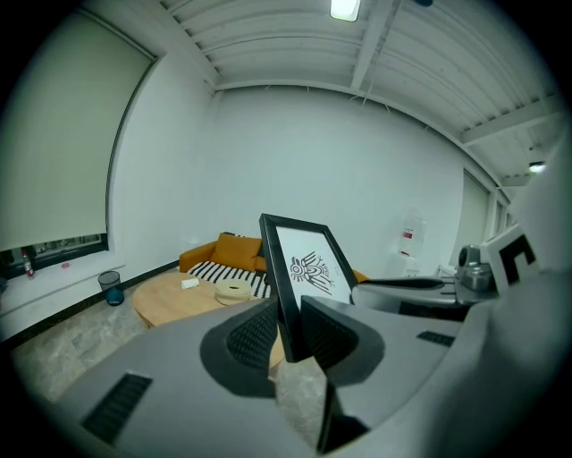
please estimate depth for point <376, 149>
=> Somewhere near 1.34 meters.
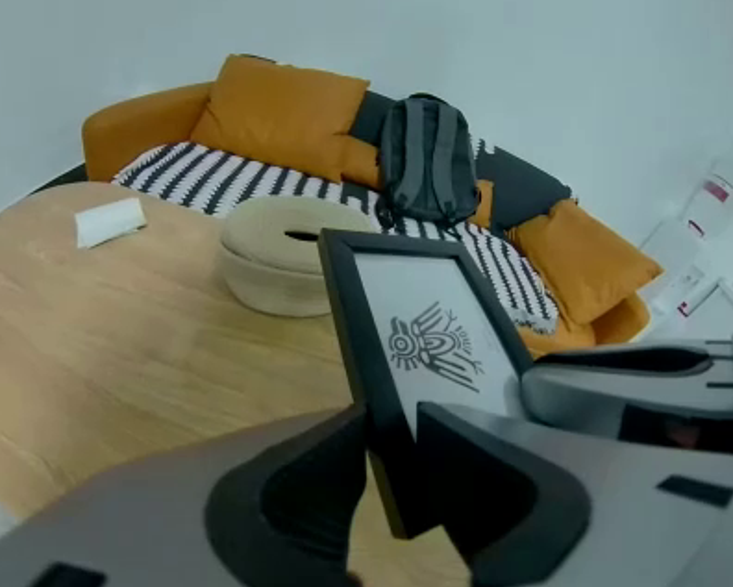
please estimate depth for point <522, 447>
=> Somewhere near 0.06 meters.
